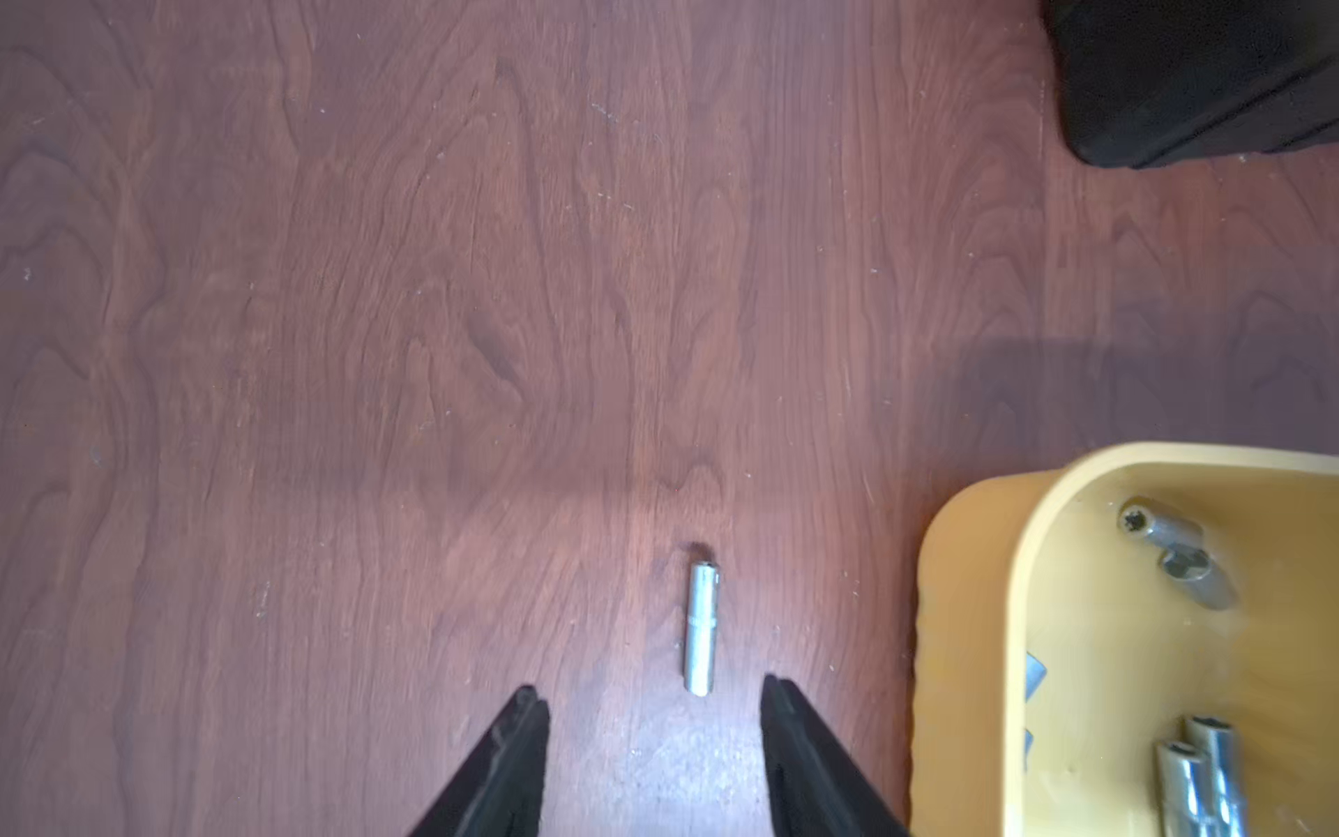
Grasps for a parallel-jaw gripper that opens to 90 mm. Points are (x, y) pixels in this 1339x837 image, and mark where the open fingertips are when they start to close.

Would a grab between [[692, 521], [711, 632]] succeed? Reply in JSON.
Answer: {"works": false, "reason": "finger_hits_object"}

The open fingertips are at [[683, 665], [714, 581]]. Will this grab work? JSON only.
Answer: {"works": false, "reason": "too_narrow"}

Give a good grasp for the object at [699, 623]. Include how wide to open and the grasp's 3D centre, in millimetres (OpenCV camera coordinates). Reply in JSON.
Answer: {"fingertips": [[658, 620], [739, 625]], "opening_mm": 33, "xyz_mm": [15, 76, 192]}

